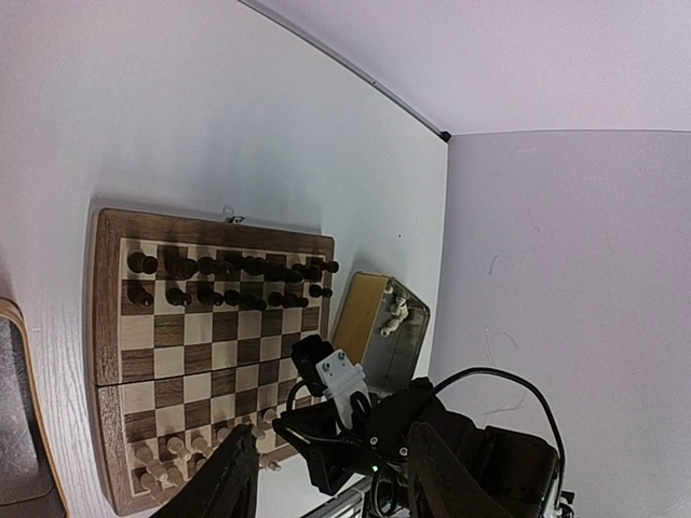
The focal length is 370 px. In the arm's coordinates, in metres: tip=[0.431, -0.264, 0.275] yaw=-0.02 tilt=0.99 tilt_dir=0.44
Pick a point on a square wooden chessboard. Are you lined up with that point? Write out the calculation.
Square wooden chessboard: pixel (186, 372)
Going straight down, the gripper lands at: (75, 306)
Gap right in the image ~ 0.090 m
Gap up in the image ~ -0.071 m
Image right, in the arm's axes = (cos(yaw), sin(yaw)) = (cos(-0.02), sin(-0.02)) = (1.000, -0.020)
Image up, in the arm's axes = (-sin(yaw), cos(yaw)) = (0.020, 1.000)
Move = gap right * image right + gap up * image up = 0.090 * (1.000, -0.020) + (-0.071) * (0.020, 1.000) = (0.089, -0.073) m
New position = tip + move = (0.431, -0.264) + (0.089, -0.073) = (0.520, -0.337) m
Length of the move = sqrt(0.089**2 + (-0.073)**2) = 0.115 m
Lined up (within 0.02 m)? 0.115 >= 0.02, so no
